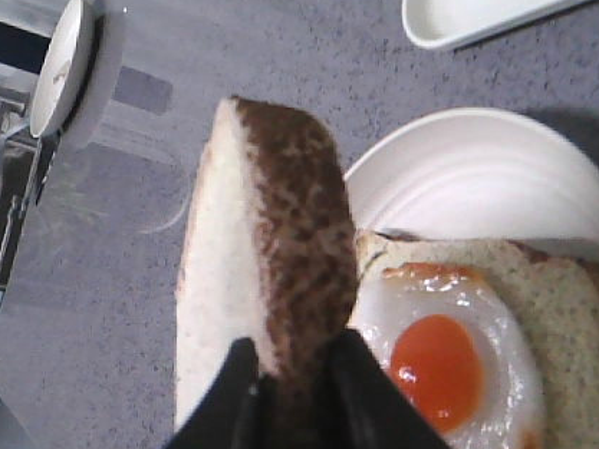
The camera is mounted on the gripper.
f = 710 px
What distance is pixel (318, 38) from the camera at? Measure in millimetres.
406
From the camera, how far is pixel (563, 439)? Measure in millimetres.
193
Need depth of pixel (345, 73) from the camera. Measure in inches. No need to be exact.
15
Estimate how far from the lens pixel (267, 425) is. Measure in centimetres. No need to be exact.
10
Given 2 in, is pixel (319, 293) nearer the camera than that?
Nope.
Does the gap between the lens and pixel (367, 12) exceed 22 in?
Nope.
